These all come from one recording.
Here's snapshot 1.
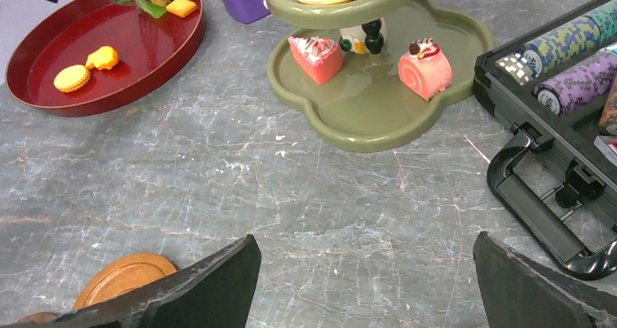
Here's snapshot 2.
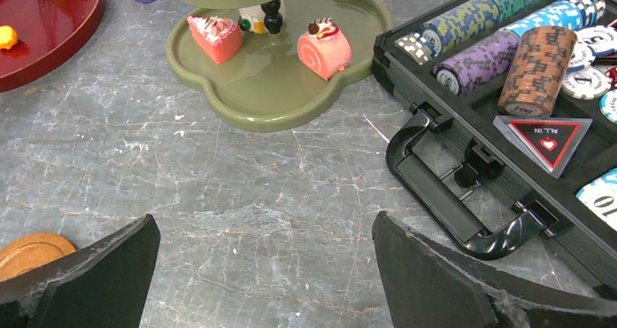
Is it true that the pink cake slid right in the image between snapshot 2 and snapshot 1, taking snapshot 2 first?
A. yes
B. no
A.
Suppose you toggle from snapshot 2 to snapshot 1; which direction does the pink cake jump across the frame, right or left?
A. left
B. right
B.
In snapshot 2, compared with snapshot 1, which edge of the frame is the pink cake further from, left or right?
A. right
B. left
A.
